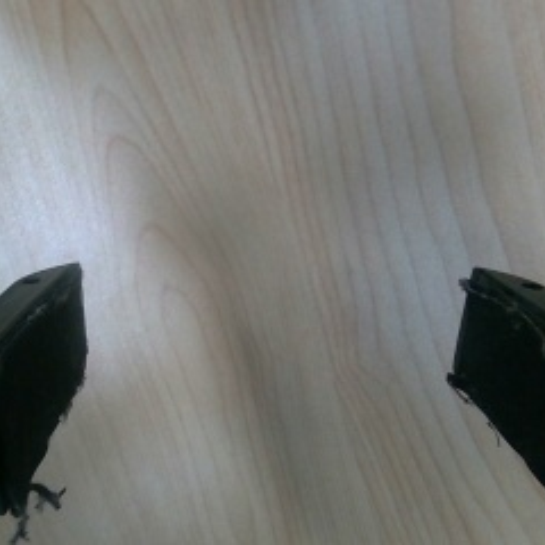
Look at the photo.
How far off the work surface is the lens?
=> Approx. 164mm
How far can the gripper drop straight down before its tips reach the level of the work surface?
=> Approx. 55mm
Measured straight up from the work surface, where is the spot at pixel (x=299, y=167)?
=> Approx. 0mm
